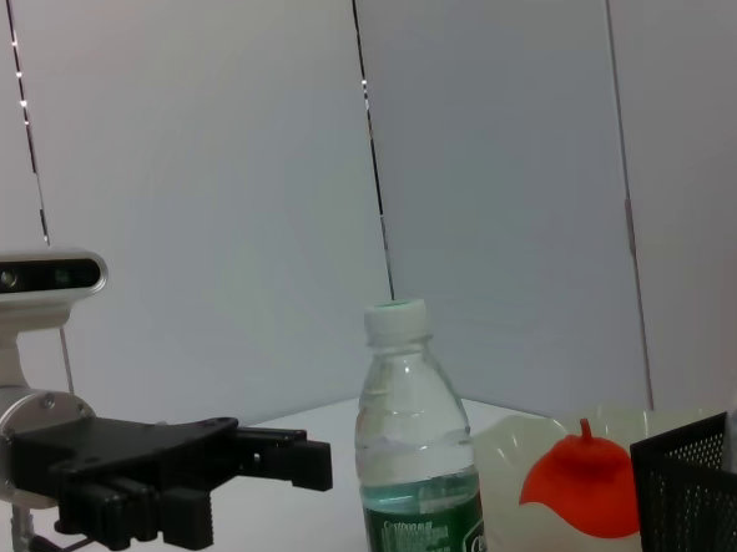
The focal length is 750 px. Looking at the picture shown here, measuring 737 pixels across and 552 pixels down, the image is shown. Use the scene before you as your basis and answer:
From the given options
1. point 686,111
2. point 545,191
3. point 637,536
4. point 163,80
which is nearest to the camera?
point 637,536

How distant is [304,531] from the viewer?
0.56m

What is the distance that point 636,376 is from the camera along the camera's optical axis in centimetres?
67.3

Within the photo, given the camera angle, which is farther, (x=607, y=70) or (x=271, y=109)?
(x=271, y=109)

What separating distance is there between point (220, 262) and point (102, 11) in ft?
0.99

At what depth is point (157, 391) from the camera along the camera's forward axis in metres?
0.86

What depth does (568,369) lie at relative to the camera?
2.445 ft

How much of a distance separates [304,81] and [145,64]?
0.632ft

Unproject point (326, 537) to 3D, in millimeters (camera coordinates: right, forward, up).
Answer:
(-31, 549, -189)

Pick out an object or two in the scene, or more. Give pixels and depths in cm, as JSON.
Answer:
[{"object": "bottle", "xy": [414, 470], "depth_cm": 35.8}]

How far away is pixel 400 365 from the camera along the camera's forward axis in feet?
1.20

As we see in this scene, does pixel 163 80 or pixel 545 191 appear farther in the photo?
pixel 163 80

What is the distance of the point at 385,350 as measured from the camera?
0.37 meters

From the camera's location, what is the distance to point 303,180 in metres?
0.94

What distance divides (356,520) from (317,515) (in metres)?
0.04

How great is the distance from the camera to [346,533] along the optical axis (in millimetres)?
550

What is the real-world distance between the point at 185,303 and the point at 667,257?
1.723ft

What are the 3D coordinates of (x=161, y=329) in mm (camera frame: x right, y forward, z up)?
(-236, 865, -61)
